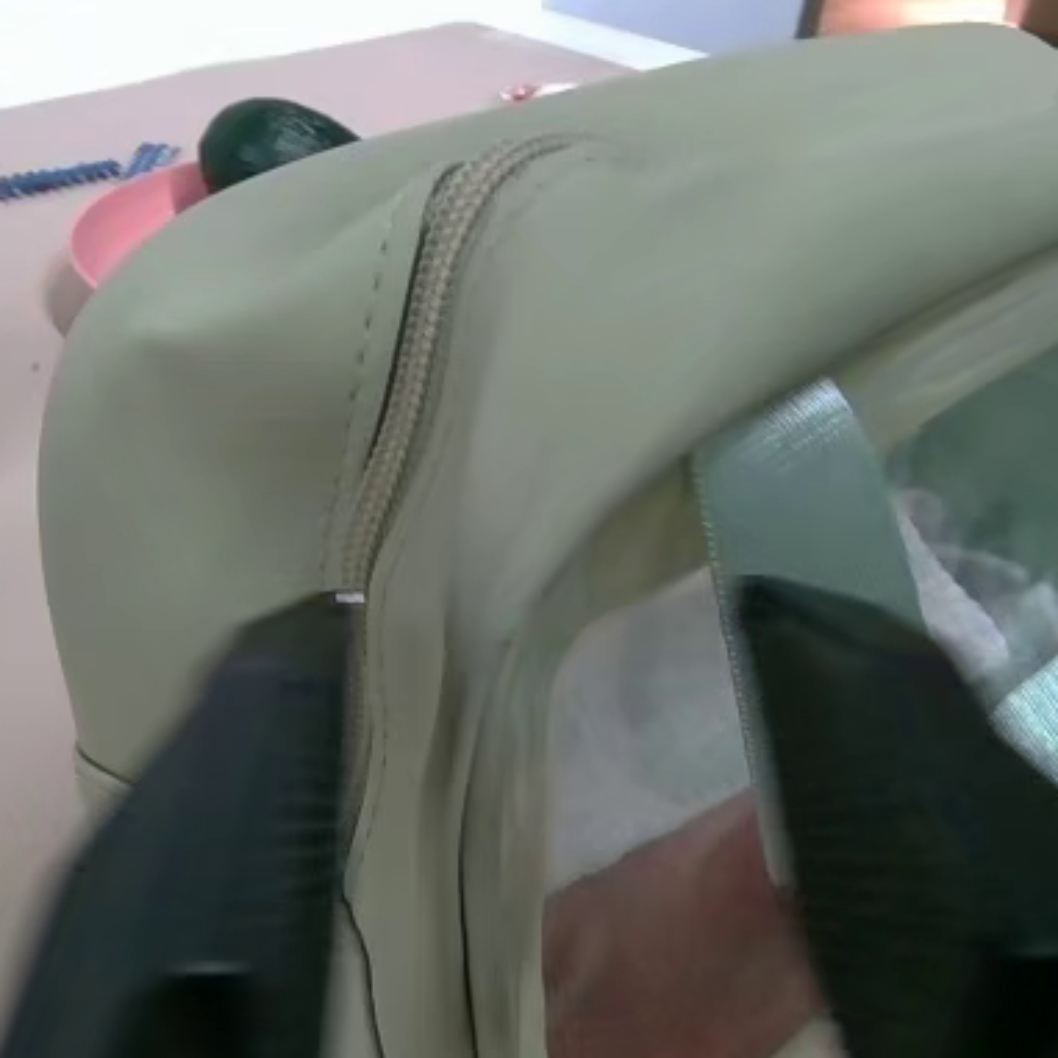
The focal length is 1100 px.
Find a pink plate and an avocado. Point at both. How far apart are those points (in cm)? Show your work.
Pink plate: at (115, 226), depth ≈ 47.0 cm
Avocado: at (251, 137), depth ≈ 46.5 cm
Gap across the image ≈ 7.0 cm
Depth gap = 47.0 - 46.5 = 0.5 cm
Distance = √(gap across the image² + depth gap²) = √(7.0² + 0.5²) = 7.0 cm
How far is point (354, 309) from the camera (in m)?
0.121
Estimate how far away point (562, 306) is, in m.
0.116
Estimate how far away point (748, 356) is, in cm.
11.0
